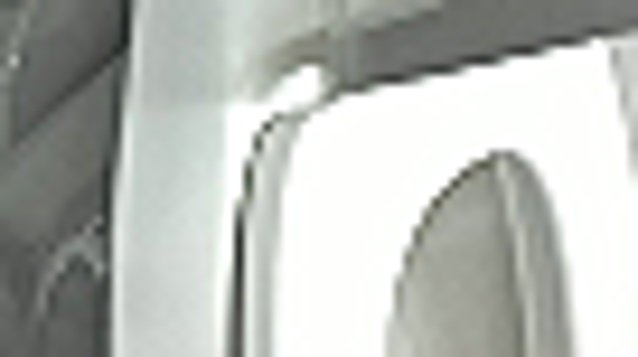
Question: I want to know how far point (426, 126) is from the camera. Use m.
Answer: Around 0.329m

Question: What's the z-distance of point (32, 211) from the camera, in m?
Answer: Around 0.412m

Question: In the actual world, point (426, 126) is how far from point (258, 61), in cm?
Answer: Around 7.7cm

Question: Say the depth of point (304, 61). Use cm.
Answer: Around 30.3cm

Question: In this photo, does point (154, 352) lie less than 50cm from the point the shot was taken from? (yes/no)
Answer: Yes

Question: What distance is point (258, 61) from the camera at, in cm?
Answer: Around 28.6cm

